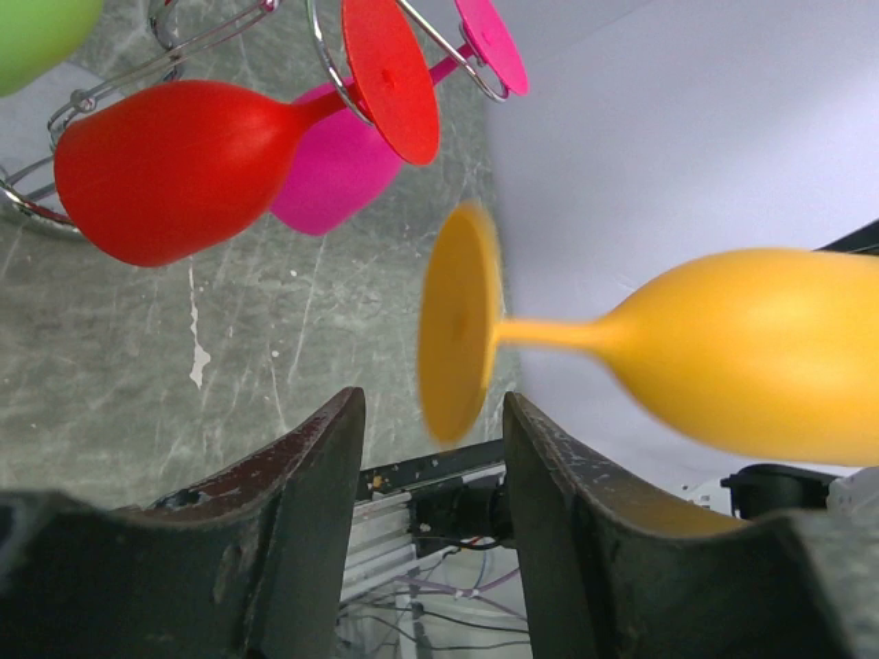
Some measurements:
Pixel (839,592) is 453 millimetres above the table.
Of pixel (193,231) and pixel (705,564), pixel (193,231) is lower.
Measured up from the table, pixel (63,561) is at 411 millimetres.
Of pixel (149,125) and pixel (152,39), pixel (149,125) is higher.
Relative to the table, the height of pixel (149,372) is 0 millimetres.
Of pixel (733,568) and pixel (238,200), pixel (238,200) is lower.
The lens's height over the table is 456 millimetres.
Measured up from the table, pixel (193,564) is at 401 millimetres.
